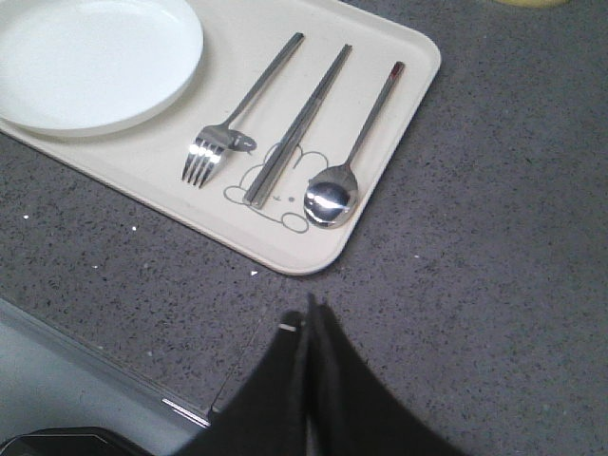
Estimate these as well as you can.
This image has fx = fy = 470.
The depth of the spot at (x=58, y=75) exceeds that of the spot at (x=452, y=427) by 11.1 cm.
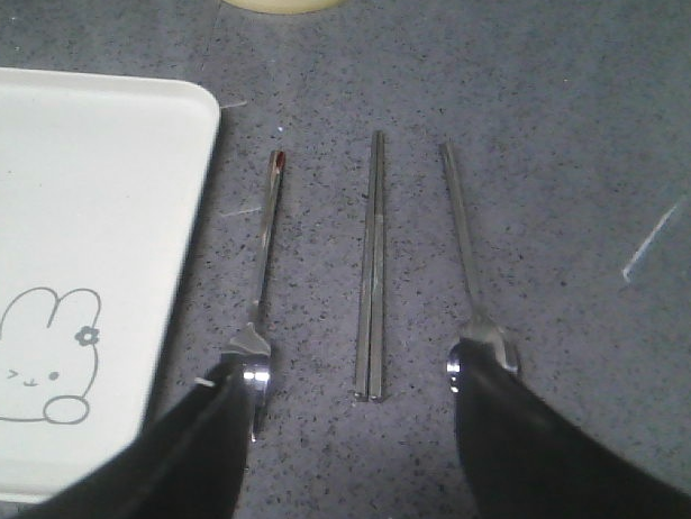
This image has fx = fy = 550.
The depth of the spot at (x=626, y=111) exceeds that of the spot at (x=172, y=315) by 10.8 cm.
